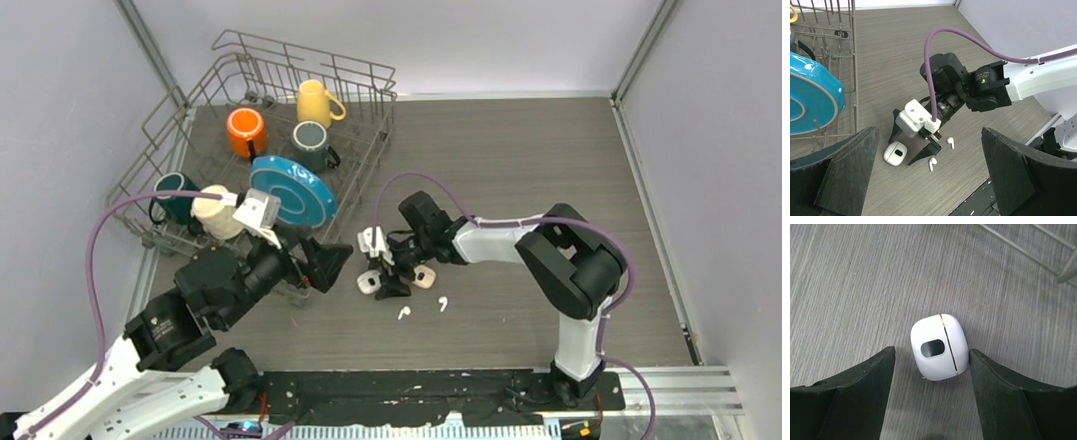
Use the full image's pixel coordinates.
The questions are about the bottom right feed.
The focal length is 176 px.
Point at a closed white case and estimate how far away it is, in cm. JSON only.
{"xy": [938, 348], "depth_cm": 13.7}
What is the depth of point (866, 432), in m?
0.090
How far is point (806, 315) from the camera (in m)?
0.166
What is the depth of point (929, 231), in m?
0.176
